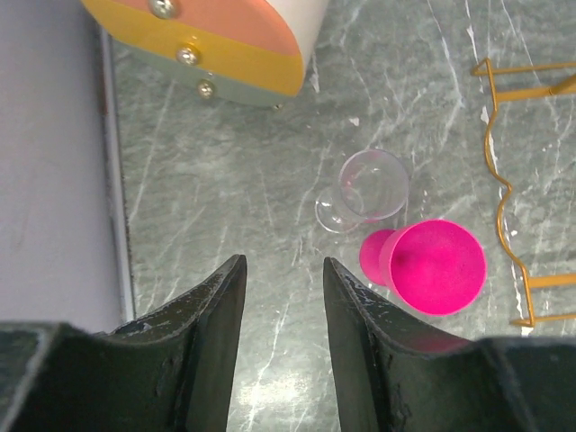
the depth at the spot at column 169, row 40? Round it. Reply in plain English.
The spot at column 169, row 40 sits about 34cm away.
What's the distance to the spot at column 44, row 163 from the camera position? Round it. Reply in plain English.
The spot at column 44, row 163 sits about 38cm away.
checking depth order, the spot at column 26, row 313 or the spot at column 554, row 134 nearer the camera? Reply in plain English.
The spot at column 26, row 313 is nearer the lens.
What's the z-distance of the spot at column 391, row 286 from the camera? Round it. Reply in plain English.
Depth: 32cm.
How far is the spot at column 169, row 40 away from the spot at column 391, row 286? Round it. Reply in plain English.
Roughly 32cm in a straight line.
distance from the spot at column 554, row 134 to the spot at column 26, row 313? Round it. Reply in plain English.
I get 66cm.
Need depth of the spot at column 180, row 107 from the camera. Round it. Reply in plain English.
Looks like 48cm.
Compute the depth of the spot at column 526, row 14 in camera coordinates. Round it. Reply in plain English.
It's roughly 49cm from the lens.
